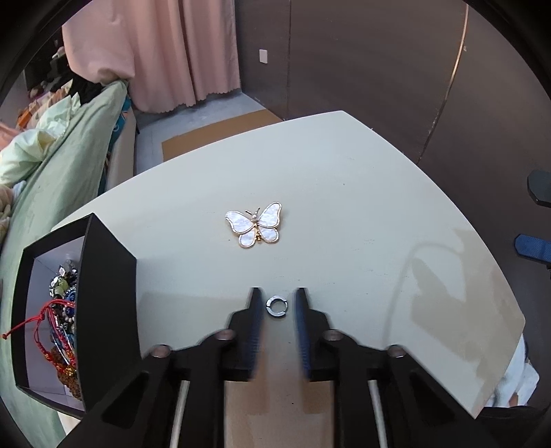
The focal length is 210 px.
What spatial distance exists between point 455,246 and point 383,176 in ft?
0.31

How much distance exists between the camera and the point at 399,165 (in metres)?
0.19

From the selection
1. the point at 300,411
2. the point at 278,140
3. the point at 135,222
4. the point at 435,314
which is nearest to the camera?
the point at 300,411

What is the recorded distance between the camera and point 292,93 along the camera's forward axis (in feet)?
2.74

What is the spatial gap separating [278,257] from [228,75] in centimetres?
154.1

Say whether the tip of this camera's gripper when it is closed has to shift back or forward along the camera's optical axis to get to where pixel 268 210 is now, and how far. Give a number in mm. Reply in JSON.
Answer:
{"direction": "forward", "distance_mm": 22}

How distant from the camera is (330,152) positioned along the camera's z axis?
0.646ft

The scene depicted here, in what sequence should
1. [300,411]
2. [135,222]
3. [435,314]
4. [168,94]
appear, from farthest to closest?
[168,94] > [135,222] > [435,314] > [300,411]

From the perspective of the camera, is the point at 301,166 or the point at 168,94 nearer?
the point at 301,166

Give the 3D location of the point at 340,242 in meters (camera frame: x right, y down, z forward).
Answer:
(0.044, 0.002, 0.145)

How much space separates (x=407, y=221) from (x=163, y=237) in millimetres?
198

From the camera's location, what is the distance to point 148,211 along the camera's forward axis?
16.2 cm

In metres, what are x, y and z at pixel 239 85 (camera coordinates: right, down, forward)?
(-0.275, -1.115, 1.224)

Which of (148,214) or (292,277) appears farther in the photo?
(148,214)

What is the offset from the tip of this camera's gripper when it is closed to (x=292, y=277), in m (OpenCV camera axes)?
(0.010, -0.011, 0.002)

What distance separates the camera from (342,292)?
12.6 cm

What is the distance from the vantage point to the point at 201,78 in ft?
3.42

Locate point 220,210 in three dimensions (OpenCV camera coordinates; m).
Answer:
(-0.044, -0.023, 0.161)

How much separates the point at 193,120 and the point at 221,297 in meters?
1.36

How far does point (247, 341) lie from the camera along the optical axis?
0.07 meters

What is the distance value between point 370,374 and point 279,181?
15.5 centimetres

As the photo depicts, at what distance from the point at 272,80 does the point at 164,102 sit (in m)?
0.76

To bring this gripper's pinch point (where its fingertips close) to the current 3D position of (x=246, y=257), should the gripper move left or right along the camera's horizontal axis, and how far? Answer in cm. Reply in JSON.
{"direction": "left", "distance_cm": 2.0}

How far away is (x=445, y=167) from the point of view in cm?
39.7

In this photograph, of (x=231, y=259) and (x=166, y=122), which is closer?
(x=231, y=259)

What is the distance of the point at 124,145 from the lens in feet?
2.14

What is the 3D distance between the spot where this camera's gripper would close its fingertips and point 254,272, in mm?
20
